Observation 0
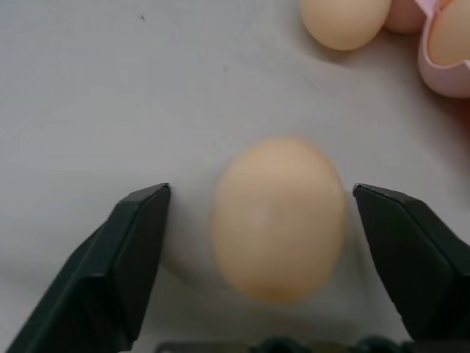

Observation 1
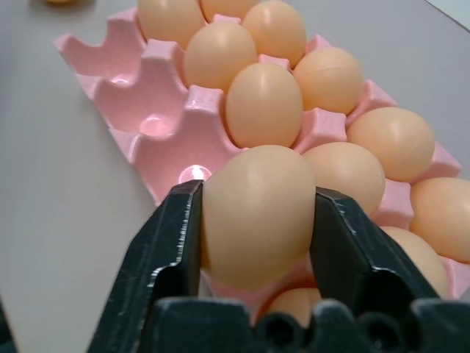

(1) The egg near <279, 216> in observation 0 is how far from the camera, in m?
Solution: ~0.076 m
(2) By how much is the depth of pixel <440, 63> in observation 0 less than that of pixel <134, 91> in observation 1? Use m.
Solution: 0.057 m
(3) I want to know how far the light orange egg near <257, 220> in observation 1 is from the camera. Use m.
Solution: ~0.080 m
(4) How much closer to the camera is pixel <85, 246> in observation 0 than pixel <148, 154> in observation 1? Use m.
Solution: 0.074 m
